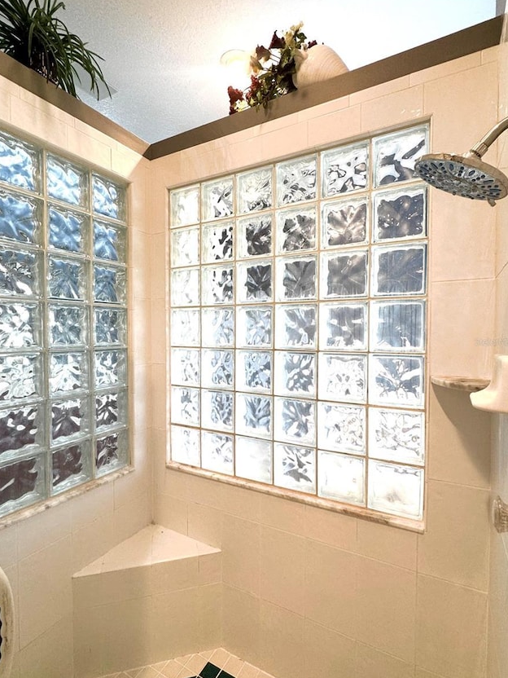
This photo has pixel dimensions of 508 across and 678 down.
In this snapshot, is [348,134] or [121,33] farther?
[121,33]

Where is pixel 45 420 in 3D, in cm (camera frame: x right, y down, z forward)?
(-72, 28, 126)

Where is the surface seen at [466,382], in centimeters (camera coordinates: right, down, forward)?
(56, 11, 95)

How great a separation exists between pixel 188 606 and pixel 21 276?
1376 millimetres

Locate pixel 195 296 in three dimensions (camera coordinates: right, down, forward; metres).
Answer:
(-0.25, -0.18, 1.56)

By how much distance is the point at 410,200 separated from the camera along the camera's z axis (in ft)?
3.75

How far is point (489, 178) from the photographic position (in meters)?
0.51

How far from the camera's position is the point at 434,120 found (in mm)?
1069

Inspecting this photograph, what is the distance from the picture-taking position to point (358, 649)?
1197 mm

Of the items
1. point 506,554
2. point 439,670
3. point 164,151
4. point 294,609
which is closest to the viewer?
point 506,554

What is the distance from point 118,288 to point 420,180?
1.19 m

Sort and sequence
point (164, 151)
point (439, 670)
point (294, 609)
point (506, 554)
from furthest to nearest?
1. point (164, 151)
2. point (294, 609)
3. point (439, 670)
4. point (506, 554)

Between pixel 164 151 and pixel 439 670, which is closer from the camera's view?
pixel 439 670

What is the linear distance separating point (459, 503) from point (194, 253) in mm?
1303

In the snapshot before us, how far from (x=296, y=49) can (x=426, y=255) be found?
863mm

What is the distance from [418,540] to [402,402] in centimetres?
42

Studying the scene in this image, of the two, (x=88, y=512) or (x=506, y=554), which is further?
(x=88, y=512)

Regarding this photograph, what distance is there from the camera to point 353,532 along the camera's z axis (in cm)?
121

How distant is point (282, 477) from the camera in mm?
1374

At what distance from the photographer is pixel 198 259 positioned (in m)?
1.55

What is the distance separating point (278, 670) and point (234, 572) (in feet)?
1.18

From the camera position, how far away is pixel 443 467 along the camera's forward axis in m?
1.08

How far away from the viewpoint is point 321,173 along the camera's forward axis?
1.28m
